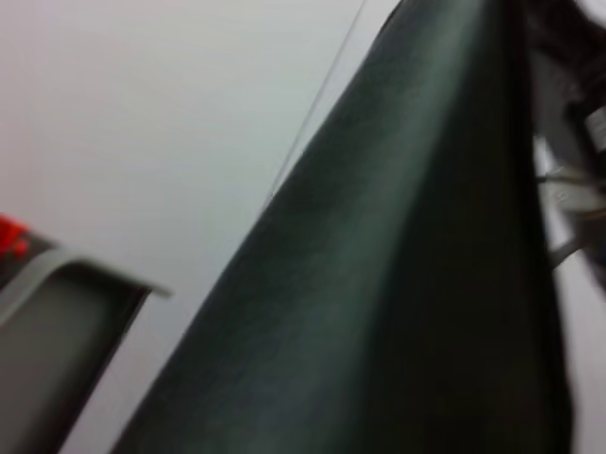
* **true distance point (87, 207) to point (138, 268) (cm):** 7.3
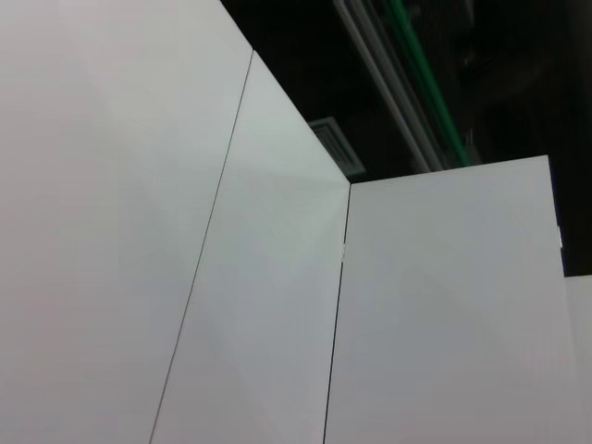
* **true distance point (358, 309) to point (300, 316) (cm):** 17.6
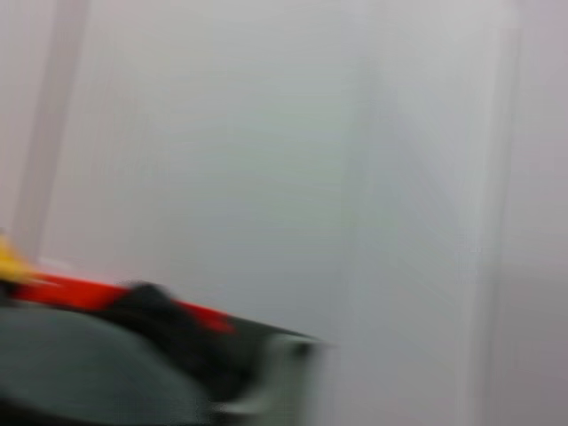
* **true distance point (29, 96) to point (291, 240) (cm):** 33.3
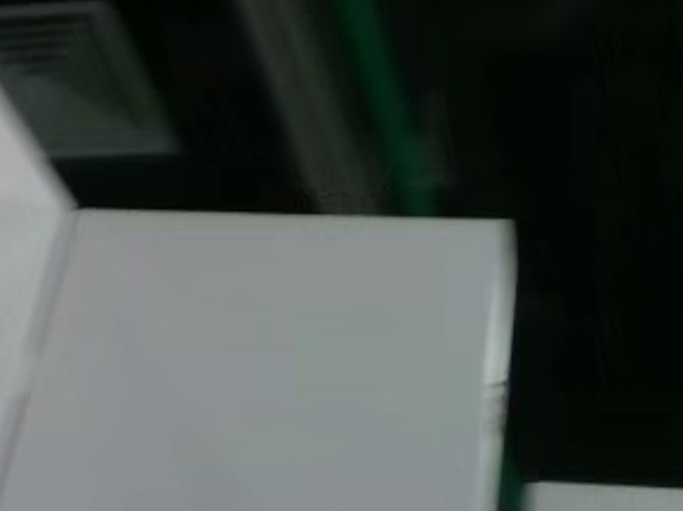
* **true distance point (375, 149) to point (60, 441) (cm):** 261.0
